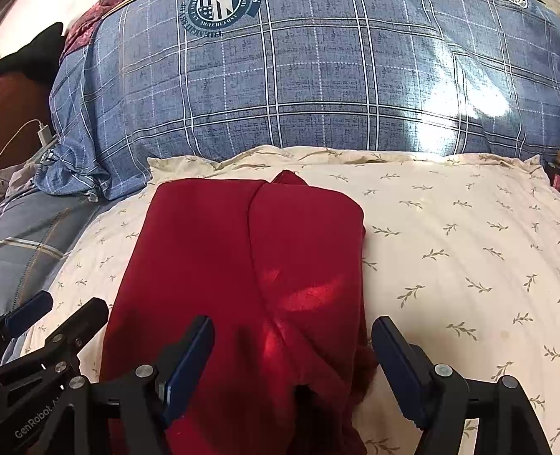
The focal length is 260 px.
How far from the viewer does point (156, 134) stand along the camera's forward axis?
41.3 centimetres

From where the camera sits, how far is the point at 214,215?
0.195 metres

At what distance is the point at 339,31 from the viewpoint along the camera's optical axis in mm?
305

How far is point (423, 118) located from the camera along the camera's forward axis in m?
0.327

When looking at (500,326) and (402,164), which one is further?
(402,164)

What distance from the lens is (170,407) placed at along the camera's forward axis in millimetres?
59

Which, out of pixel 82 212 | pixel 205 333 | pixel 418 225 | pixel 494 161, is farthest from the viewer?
pixel 82 212

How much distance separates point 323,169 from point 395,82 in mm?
186

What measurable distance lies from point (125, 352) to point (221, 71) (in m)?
0.413

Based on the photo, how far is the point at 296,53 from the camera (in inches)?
13.12

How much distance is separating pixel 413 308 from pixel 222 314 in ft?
0.442

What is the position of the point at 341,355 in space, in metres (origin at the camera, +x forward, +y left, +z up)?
(0.113, -0.030, -0.063)

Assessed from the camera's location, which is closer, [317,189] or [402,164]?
[317,189]

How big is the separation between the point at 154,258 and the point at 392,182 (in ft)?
0.910

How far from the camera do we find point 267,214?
0.610 ft

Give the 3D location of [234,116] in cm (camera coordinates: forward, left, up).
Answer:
(38.7, 7.5, 18.1)

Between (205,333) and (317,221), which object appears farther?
(317,221)

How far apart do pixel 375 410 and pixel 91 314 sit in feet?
0.601

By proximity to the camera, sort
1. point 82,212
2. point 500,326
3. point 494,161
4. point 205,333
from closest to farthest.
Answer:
point 205,333 < point 500,326 < point 494,161 < point 82,212

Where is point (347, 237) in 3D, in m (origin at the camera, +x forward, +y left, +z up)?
(0.165, -0.045, -0.006)

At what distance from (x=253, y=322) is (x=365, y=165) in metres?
0.284

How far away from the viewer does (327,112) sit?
1.183ft

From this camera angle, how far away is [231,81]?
1.206ft
